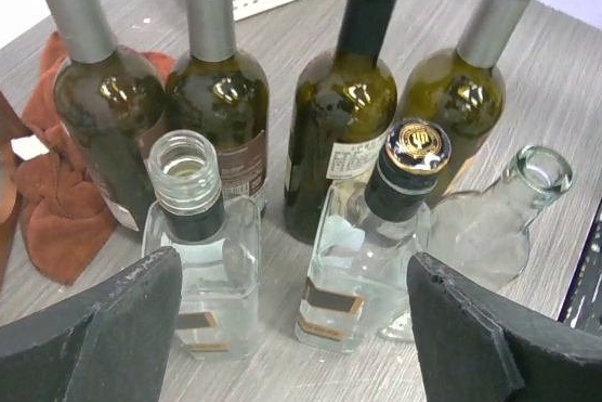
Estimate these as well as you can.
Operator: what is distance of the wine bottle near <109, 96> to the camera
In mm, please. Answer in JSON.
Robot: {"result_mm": 299}
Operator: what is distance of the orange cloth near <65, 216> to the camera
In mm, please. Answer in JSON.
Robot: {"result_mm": 442}
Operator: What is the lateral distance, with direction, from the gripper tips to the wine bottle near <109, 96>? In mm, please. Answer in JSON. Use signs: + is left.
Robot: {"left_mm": 119}
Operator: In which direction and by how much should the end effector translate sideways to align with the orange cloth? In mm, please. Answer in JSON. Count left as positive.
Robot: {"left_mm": 220}
